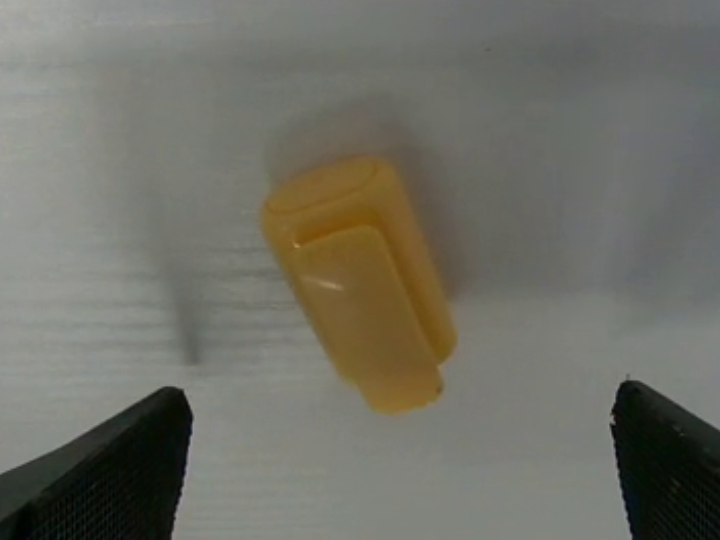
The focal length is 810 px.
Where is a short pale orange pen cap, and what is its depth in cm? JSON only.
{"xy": [344, 236], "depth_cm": 12.1}
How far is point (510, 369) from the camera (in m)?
0.17
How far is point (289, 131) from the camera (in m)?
0.13
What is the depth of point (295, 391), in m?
0.17
